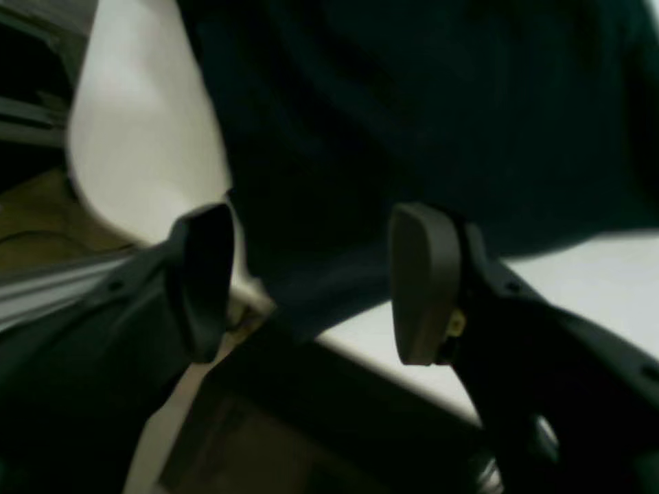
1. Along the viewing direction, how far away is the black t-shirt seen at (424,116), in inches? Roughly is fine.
Around 7 in.
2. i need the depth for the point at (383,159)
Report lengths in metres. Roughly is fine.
Close to 0.19 m.
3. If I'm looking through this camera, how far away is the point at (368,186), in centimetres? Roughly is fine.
Its depth is about 19 cm.
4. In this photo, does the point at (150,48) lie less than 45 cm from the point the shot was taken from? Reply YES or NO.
YES
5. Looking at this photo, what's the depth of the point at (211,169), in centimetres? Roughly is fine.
21 cm from the camera.
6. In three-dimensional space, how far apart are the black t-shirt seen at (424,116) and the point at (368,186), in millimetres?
Estimated: 43 mm.
